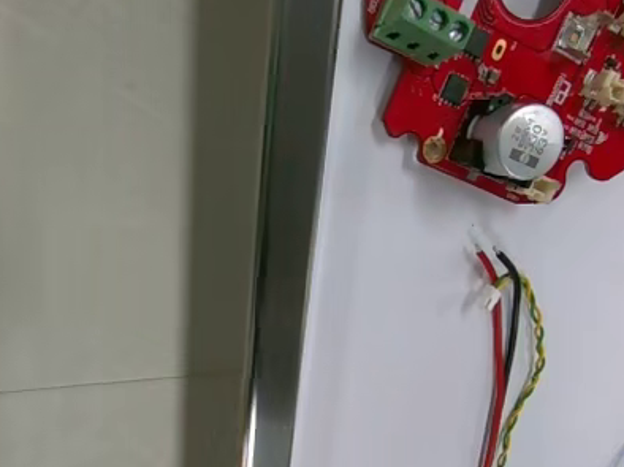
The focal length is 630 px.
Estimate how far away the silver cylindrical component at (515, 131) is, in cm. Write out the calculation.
Actual size ≈ 1.9 cm
Edges: (504, 106), (538, 178)
Size in pixels = √((538 − 504)² + (178 − 106)²) = 80 px
Depth = focal length × actual size ÷ size in pixels = 630 × 1.9 ÷ 80 = 15.0 cm
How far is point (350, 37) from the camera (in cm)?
13.6
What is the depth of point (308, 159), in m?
0.129
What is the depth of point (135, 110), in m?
0.127
